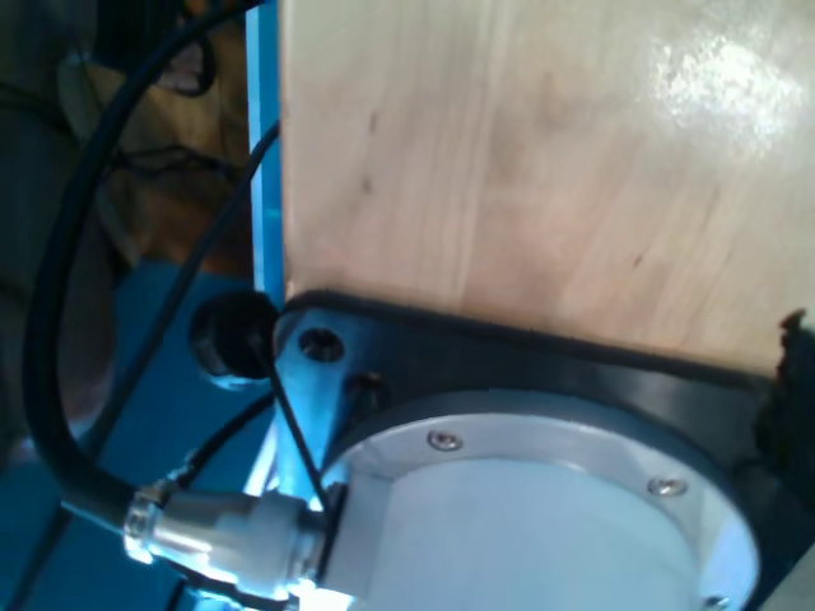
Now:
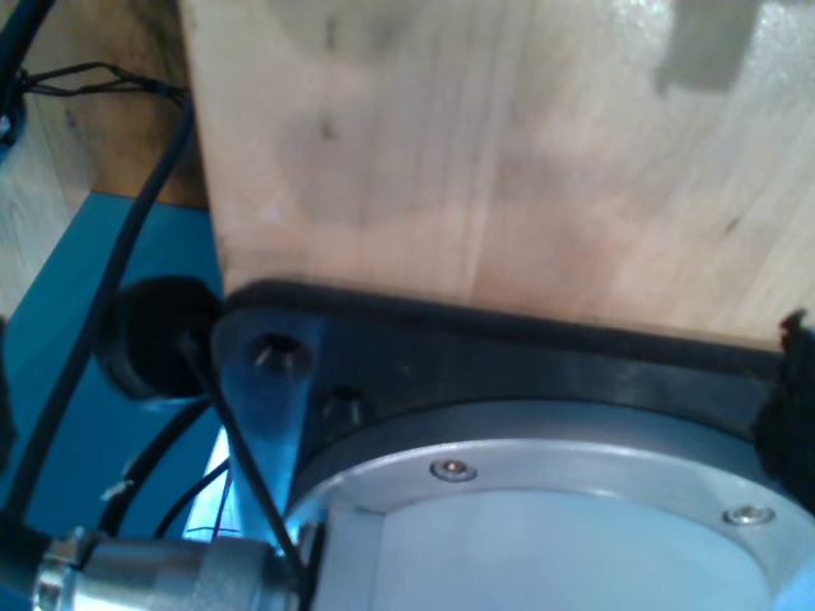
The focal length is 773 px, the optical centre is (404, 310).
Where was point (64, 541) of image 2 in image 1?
[150, 485]
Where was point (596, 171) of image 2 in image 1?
[543, 219]
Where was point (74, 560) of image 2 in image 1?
[158, 500]
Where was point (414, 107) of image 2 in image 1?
[423, 172]
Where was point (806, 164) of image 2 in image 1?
[681, 219]
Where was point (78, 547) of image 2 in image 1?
[160, 492]
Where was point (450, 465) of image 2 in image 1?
[443, 436]
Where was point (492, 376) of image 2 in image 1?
[475, 368]
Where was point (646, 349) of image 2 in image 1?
[585, 352]
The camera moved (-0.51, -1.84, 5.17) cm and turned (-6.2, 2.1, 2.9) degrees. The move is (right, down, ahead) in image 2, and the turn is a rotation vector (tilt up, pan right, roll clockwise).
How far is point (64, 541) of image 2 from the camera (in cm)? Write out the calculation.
In image 1: (150, 485)
Lens distortion: small
Without the rotation = (150, 485) rotated by (6.2, -2.1, -2.9) degrees = (131, 414)
Disparity in y = 414 - 541 = -127 px
Pixels from centre = 414 - 310 = 104 px
Depth = (focal length * move down - pixels from centre * move ahead) / disparity = (773 * (-1.84) - 104 * 5.17) / (-127) = (-1422.32 - 537.68) / (-127) = -1960 / (-127) = 15.4 cm
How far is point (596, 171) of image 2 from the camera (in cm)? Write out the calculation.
In image 1: (543, 219)
Lens distortion: small
Without the rotation = (543, 219) rotated by (6.2, -2.1, -2.9) degrees = (509, 127)
Disparity in x = 509 - 596 = -87 px
Pixels from centre = 509 - 404 = 105 px
Depth = (focal length * move right - pixels from centre * move ahead) / disparity = (773 * (-0.51) - 105 * 5.17) / (-87) = (-394.23 - 542.85) / (-87) = -937.08 / (-87) = 10.8 cm
